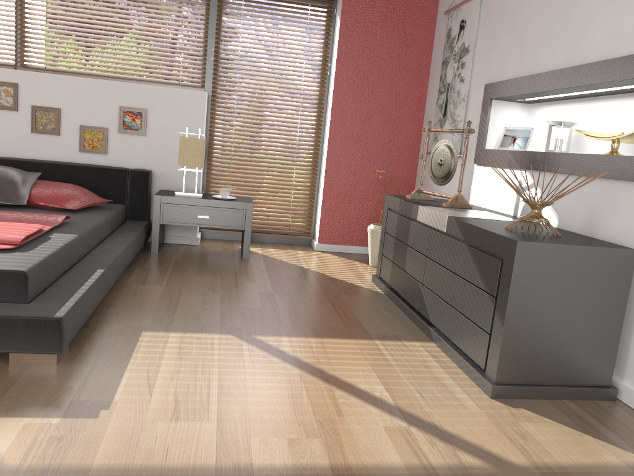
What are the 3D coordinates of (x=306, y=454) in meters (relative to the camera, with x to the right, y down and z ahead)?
(-0.03, 0.62, 1.58)

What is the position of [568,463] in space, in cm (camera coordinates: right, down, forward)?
(77, 69, 168)

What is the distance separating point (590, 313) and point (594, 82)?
107cm

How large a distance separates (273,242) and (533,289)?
3.02 metres

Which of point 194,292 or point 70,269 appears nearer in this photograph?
point 70,269

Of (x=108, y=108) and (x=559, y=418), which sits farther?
(x=108, y=108)

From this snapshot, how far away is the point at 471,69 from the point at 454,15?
614 mm

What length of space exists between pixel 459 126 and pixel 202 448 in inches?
119

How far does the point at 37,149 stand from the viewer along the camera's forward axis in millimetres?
4093

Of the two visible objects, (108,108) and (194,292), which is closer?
(194,292)

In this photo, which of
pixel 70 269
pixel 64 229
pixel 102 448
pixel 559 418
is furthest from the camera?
pixel 64 229

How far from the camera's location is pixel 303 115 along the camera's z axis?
15.2 ft

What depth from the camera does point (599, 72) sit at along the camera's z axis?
96.2 inches

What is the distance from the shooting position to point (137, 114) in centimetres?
416

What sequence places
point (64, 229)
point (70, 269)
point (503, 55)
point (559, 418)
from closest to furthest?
point (559, 418)
point (70, 269)
point (64, 229)
point (503, 55)

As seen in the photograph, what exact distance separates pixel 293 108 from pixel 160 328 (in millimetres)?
2670

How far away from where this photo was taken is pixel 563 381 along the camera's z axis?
214cm

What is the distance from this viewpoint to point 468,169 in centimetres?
373

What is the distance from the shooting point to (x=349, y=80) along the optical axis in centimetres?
447

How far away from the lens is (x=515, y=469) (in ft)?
5.29

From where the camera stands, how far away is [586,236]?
2369mm

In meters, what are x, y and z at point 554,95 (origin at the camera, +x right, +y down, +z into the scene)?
(1.32, -0.79, 3.06)

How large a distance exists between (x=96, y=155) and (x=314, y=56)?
6.26 feet
